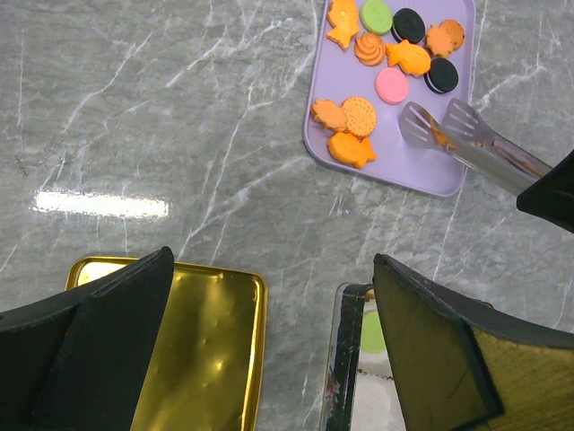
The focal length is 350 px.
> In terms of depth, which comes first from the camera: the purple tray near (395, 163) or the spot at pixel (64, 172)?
The spot at pixel (64, 172)
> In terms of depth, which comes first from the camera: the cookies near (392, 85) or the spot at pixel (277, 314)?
The spot at pixel (277, 314)
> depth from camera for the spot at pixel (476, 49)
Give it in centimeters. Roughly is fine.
50 cm
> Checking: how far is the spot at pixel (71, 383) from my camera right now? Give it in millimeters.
80 mm
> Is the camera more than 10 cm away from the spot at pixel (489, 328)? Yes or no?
No
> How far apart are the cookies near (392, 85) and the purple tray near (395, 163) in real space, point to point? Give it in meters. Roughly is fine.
0.10 m
